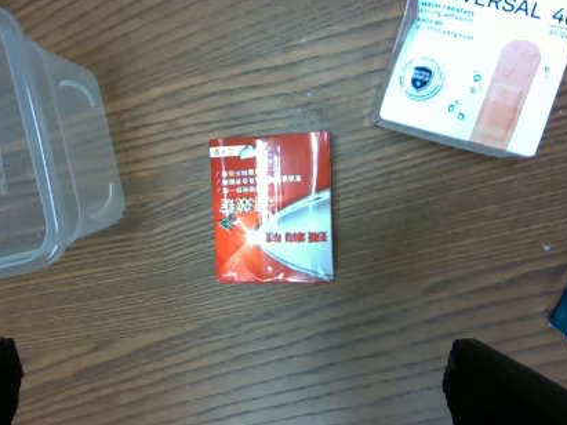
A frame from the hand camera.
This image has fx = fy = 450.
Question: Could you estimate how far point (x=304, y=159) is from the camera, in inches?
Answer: It's roughly 10.1 inches from the lens.

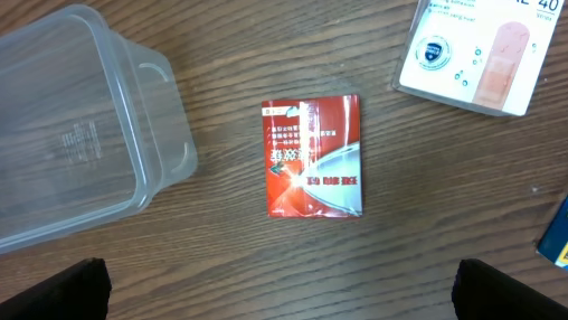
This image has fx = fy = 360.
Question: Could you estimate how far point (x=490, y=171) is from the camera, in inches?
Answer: It's roughly 10.5 inches from the lens.

